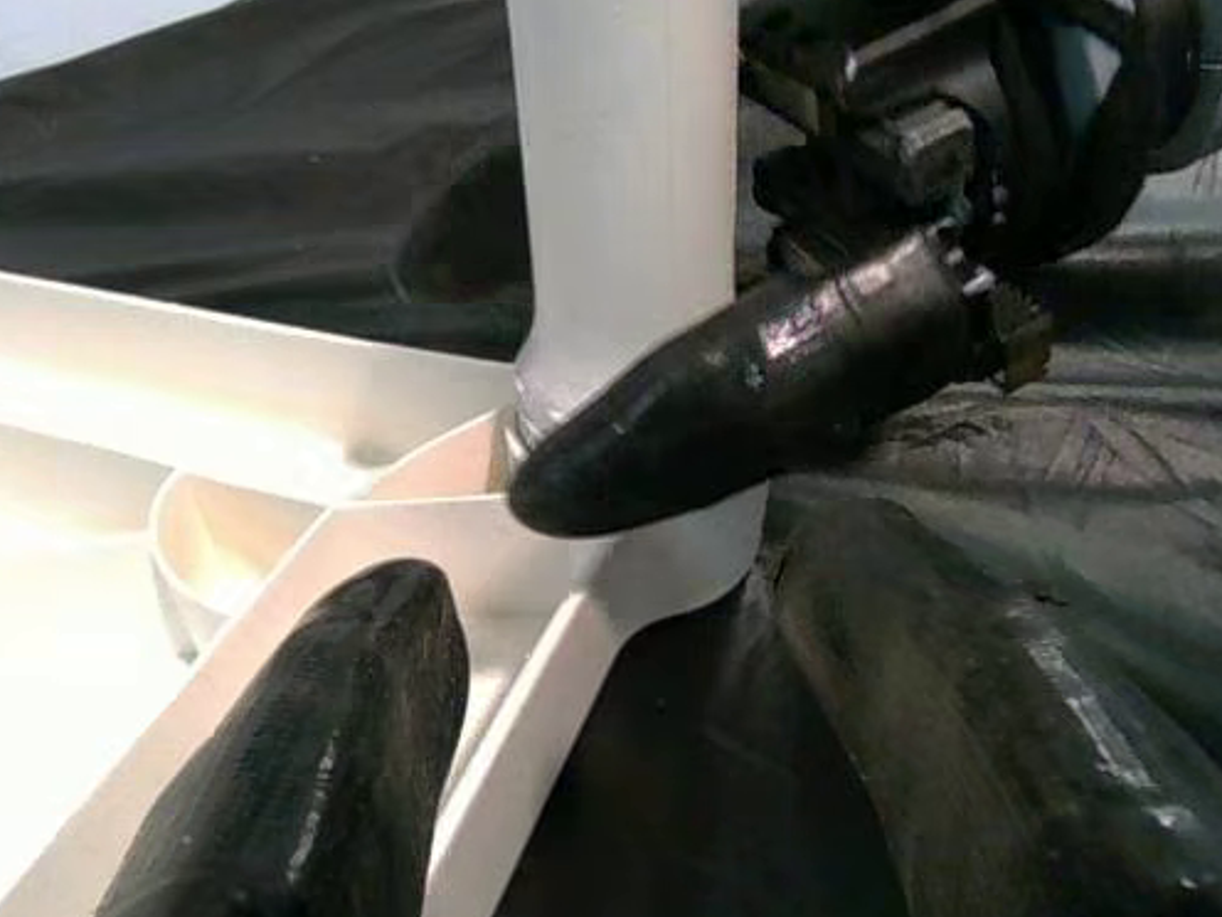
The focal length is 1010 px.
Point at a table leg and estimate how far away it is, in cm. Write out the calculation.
Position in the image: (614, 144)
Opposite edges: (523, 151), (735, 151)
Size in the image = 735 - 523 = 212 px
Physical size ≈ 3.4 cm
Depth = focal length · physical size / size in the image = 1010 · 3.4 / 212 = 16.2 cm
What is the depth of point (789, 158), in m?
0.171
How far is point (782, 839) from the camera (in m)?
0.166
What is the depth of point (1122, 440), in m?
0.232
